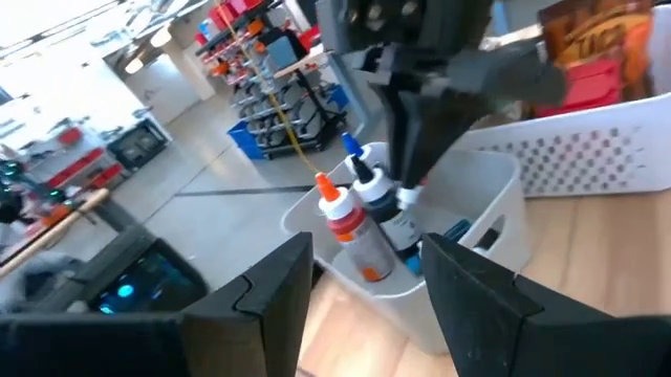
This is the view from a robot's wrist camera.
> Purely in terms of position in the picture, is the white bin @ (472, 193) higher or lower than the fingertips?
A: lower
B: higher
B
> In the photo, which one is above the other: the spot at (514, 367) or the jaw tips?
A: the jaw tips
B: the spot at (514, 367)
A
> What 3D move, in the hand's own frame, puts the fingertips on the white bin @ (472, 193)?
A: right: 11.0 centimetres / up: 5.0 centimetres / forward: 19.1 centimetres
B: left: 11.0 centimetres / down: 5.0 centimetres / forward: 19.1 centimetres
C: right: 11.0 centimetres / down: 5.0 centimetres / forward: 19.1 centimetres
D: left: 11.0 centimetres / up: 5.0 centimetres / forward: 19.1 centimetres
C
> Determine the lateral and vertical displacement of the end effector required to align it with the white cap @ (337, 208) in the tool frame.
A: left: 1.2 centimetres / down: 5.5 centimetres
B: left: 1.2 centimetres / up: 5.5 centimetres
A
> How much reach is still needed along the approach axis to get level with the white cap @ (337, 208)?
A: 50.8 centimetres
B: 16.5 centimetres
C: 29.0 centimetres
B
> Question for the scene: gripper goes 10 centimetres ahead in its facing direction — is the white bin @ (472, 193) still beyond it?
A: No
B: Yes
B
